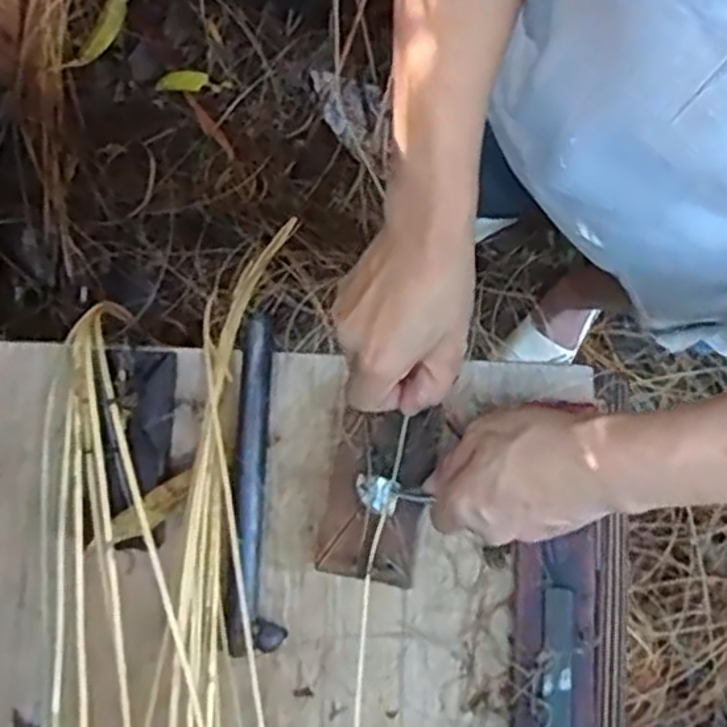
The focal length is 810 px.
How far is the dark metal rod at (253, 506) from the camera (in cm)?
52.7
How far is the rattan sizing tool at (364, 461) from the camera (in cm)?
51.8
